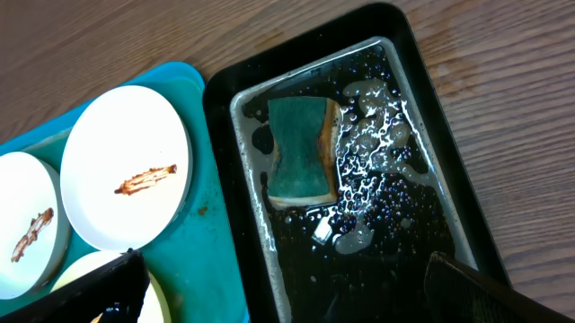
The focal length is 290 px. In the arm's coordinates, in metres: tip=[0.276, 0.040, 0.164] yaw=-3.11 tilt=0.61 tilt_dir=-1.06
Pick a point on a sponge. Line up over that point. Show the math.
Sponge: pixel (303, 152)
Spot straight below the gripper: (345, 220)
Offset right in the picture ≈ -0.031 m
Offset up in the picture ≈ 0.057 m
Picture right, in the arm's axes = (cos(yaw), sin(yaw)) = (cos(-3.11), sin(-3.11)) = (-1.000, -0.032)
Picture up, in the arm's axes = (-sin(yaw), cos(yaw)) = (0.032, -1.000)
Move = offset right × picture right + offset up × picture up = -0.031 × (-1.000, -0.032) + 0.057 × (0.032, -1.000) = (0.033, -0.056) m
Goal = tip + move = (0.276, 0.040) + (0.033, -0.056) = (0.309, -0.016) m
Length of the move = √(0.033² + (-0.056)²) = 0.065 m
Already lined up (within 0.02 m)? 0.065 ≥ 0.02, so no
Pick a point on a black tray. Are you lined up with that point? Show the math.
Black tray: pixel (225, 90)
Spot straight below the gripper: (345, 220)
Offset right in the picture ≈ -0.112 m
Offset up in the picture ≈ 0.124 m
Picture right, in the arm's axes = (cos(yaw), sin(yaw)) = (cos(-3.11), sin(-3.11)) = (-1.000, -0.032)
Picture up, in the arm's axes = (-sin(yaw), cos(yaw)) = (0.032, -1.000)
Move = offset right × picture right + offset up × picture up = -0.112 × (-1.000, -0.032) + 0.124 × (0.032, -1.000) = (0.116, -0.120) m
Goal = tip + move = (0.276, 0.040) + (0.116, -0.120) = (0.392, -0.080) m
Length of the move = √(0.116² + (-0.120)²) = 0.167 m
Lined up (within 0.02 m)? 0.167 ≥ 0.02, so no
